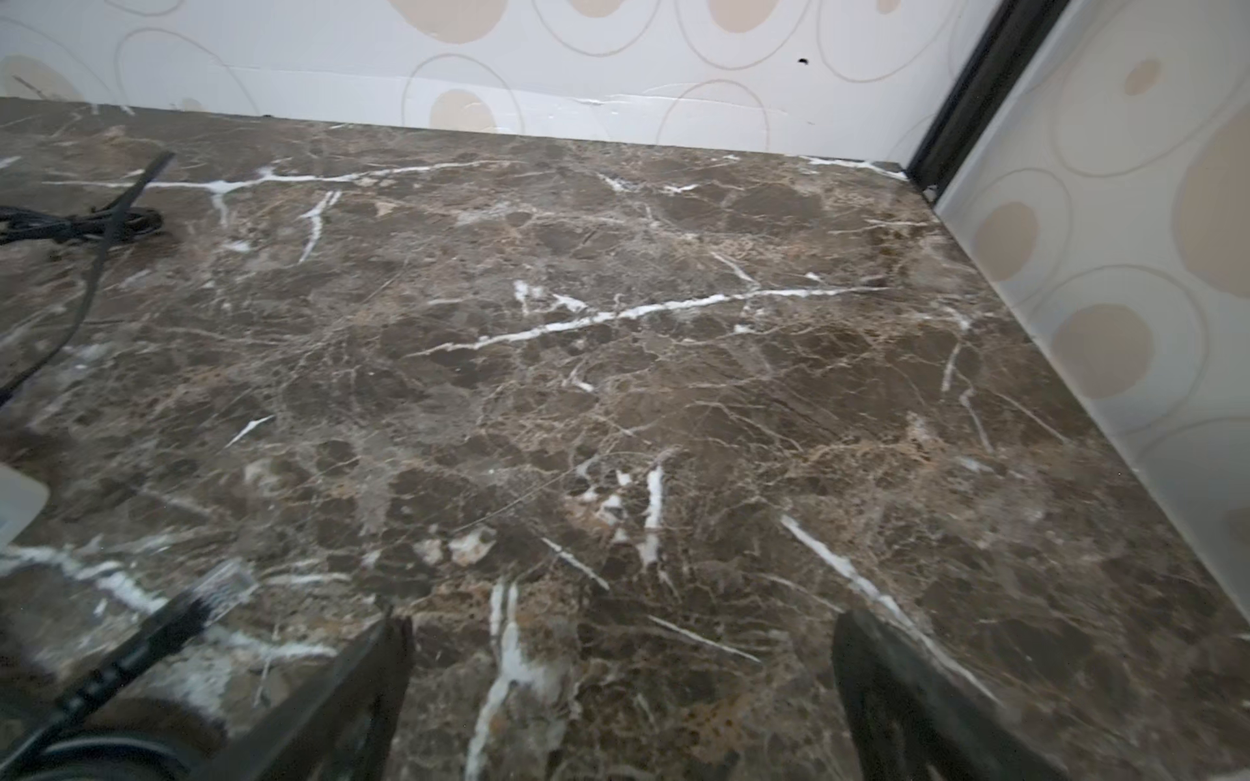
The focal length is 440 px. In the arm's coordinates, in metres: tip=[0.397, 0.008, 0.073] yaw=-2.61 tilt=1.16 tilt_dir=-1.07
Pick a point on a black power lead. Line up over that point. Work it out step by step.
Black power lead: at (119, 223)
Going straight down, the gripper lands at: (606, 682)
Offset right in the image ≈ -0.267 m
Offset up in the image ≈ 0.195 m
Image right, in the arm's axes = (cos(yaw), sin(yaw)) = (cos(-2.61), sin(-2.61)) = (-0.862, -0.507)
Image up, in the arm's axes = (-sin(yaw), cos(yaw)) = (0.507, -0.862)
Move = offset right × image right + offset up × image up = -0.267 × (-0.862, -0.507) + 0.195 × (0.507, -0.862) = (0.329, -0.033) m
Target = tip + move = (0.397, 0.008) + (0.329, -0.033) = (0.726, -0.025) m
Length of the move = √(0.329² + (-0.033)²) = 0.331 m
Already lined up (within 0.02 m)? 0.331 ≥ 0.02, so no
